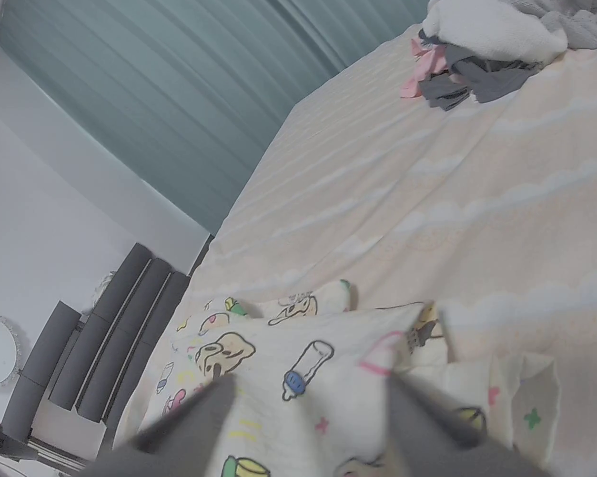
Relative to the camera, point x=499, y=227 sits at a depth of 0.13 meters.
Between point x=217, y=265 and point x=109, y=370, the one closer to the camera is point x=217, y=265.
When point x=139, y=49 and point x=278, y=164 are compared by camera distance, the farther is point x=139, y=49.
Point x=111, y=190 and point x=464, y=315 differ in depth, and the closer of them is point x=464, y=315.
